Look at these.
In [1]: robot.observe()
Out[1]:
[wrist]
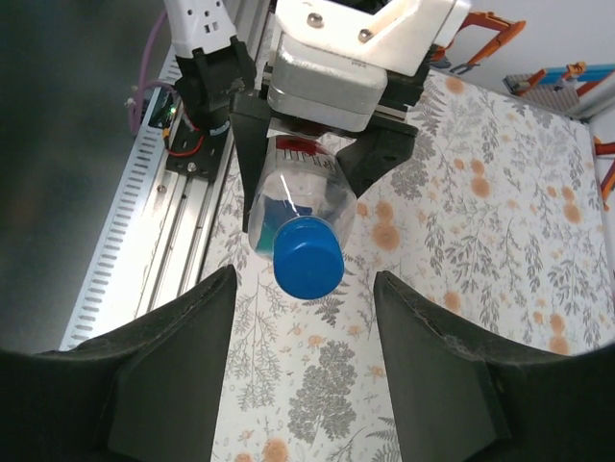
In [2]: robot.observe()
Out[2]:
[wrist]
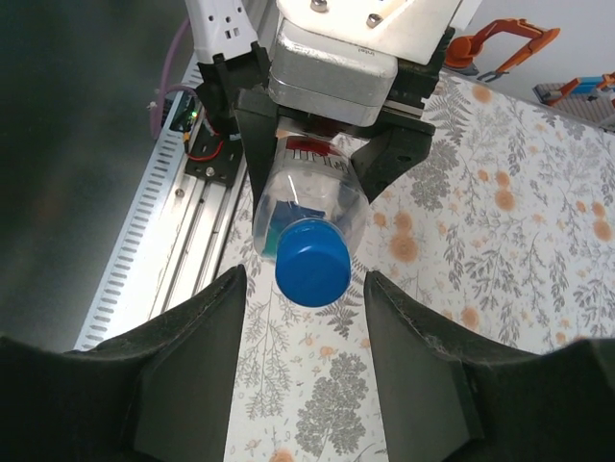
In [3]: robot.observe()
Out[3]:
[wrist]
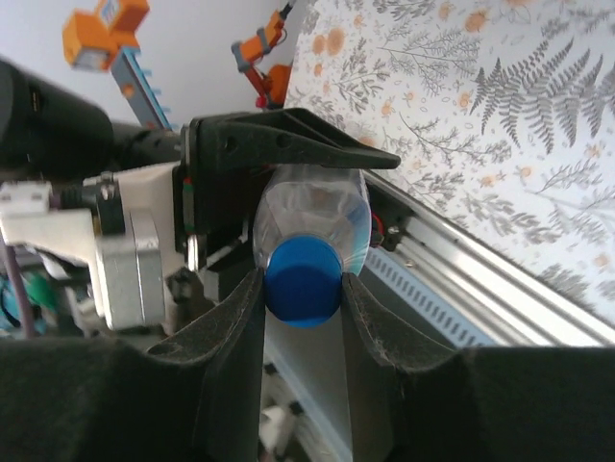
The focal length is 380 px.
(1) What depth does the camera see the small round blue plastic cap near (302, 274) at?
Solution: 135 mm.
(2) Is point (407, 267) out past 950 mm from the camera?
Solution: No.
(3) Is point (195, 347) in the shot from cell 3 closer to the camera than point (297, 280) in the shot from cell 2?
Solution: Yes.
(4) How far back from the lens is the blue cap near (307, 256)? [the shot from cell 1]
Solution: 155 mm.
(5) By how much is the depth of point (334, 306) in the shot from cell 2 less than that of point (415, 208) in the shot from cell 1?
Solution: 97 mm.
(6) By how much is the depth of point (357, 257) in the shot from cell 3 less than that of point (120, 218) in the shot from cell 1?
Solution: 310 mm.
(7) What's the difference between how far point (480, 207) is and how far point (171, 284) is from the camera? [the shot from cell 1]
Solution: 174 mm.
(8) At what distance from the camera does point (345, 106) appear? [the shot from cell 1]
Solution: 145 mm.
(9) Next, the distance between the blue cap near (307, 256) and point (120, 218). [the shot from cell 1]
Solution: 416 mm.
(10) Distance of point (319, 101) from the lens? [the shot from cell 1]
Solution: 145 mm.
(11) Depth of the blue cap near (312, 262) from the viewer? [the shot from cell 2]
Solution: 144 mm.
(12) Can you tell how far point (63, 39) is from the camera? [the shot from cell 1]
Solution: 550 mm.
